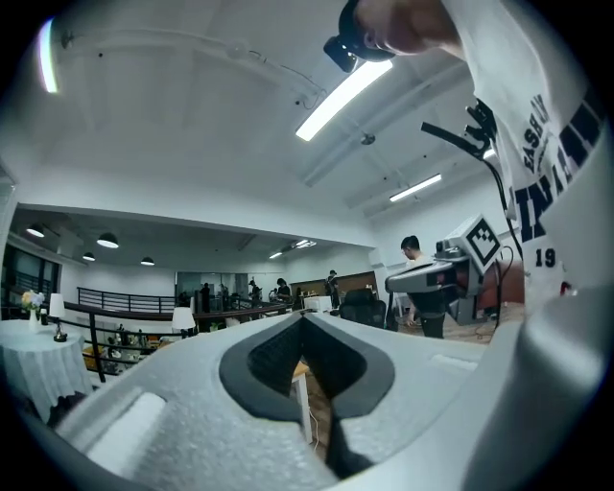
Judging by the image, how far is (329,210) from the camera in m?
3.548

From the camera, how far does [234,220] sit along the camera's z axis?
6.615ft

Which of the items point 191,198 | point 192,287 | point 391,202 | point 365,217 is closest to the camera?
point 191,198

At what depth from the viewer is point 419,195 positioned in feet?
11.208

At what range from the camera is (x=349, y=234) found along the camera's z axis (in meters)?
3.757

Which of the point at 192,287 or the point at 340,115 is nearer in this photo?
the point at 340,115

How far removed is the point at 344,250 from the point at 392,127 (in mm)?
4455

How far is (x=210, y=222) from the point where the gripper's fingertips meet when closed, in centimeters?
215.8

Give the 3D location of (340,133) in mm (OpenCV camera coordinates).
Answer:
(644, -2042, 2265)

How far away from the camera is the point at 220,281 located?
609.3 centimetres

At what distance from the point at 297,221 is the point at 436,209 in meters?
3.980

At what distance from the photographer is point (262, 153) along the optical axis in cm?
260.6

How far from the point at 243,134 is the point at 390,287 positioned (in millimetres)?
3104

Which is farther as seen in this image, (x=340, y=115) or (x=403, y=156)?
(x=403, y=156)

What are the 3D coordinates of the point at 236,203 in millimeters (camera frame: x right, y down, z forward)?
(-1082, -636, 2120)

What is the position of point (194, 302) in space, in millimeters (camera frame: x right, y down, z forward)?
(-4916, 2604, 5264)

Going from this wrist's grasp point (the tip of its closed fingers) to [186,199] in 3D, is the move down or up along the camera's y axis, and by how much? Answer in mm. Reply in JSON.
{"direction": "up", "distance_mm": 668}

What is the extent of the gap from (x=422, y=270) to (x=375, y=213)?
4.865 metres

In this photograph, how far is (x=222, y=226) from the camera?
1939 millimetres

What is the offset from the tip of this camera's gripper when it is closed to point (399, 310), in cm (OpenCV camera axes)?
(286.9, 197.1, 363.8)

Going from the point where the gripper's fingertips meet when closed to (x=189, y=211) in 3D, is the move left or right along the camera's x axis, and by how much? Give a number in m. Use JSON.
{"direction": "left", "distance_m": 1.569}

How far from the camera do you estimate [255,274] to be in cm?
642.9

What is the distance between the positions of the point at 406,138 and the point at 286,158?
2522 millimetres

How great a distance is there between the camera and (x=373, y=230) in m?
4.798

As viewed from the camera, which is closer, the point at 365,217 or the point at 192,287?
the point at 365,217

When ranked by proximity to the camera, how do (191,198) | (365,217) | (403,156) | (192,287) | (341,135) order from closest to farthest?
(191,198) → (341,135) → (403,156) → (365,217) → (192,287)

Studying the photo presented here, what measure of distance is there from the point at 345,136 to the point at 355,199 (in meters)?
1.964
